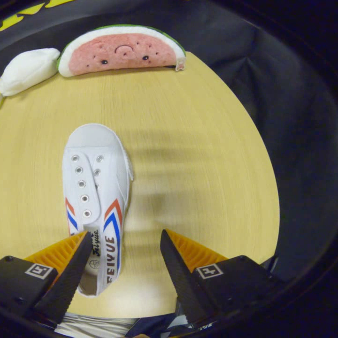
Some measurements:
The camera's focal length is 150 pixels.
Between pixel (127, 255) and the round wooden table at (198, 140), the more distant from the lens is the round wooden table at (198, 140).
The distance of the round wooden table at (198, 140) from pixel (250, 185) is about 13.4 cm.
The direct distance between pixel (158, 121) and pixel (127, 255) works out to 24.2 cm.
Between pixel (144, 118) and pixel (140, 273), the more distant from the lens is pixel (144, 118).
